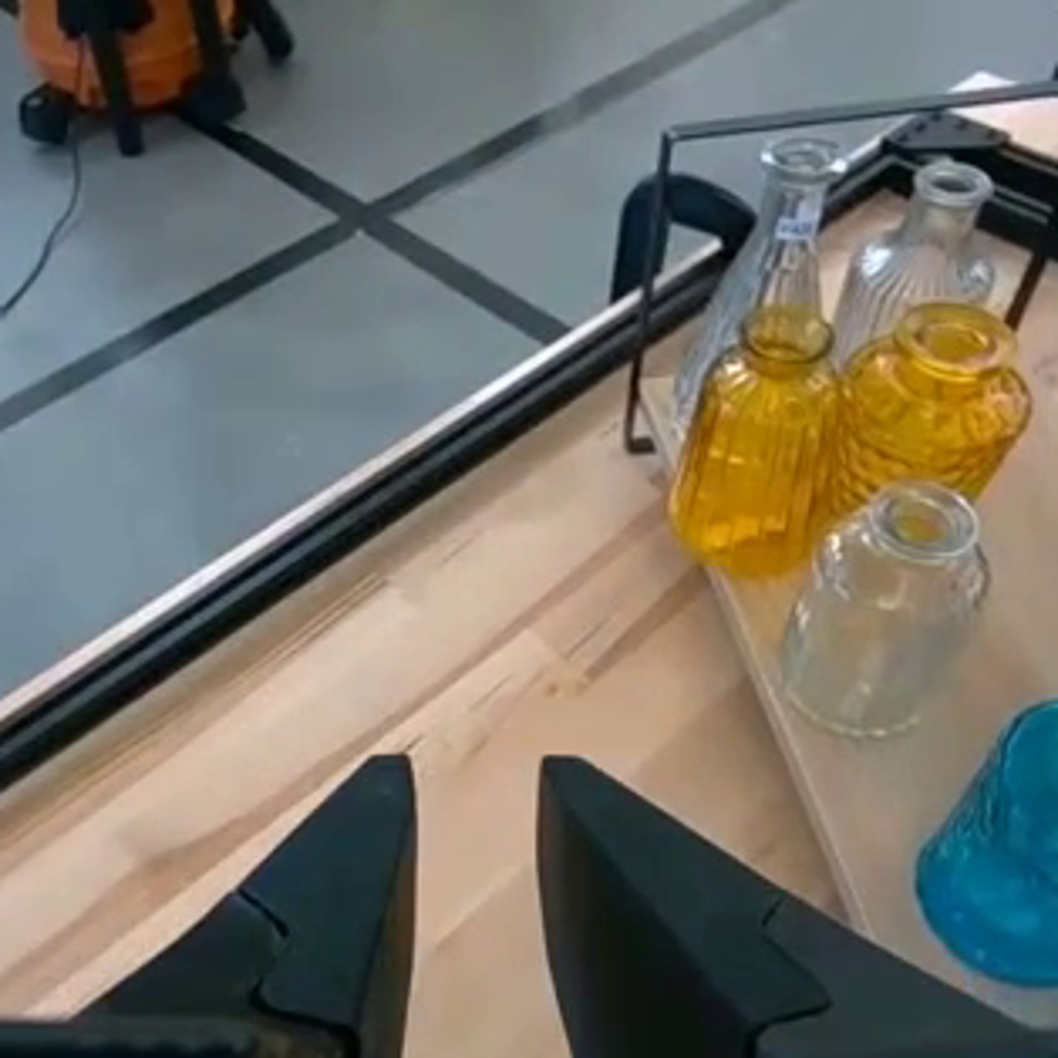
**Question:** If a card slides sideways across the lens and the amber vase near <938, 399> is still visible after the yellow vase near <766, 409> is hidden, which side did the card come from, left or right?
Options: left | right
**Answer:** left

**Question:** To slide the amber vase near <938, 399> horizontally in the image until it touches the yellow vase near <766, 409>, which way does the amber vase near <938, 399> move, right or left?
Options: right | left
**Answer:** left

